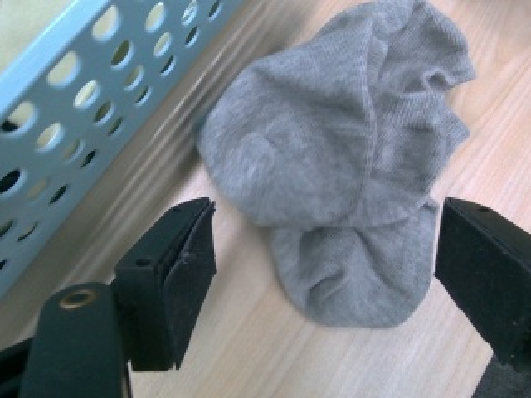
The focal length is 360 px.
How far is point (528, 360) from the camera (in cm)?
6.9
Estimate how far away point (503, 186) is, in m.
0.182
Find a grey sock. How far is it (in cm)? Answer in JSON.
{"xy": [332, 133], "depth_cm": 13.8}
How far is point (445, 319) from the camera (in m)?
0.168
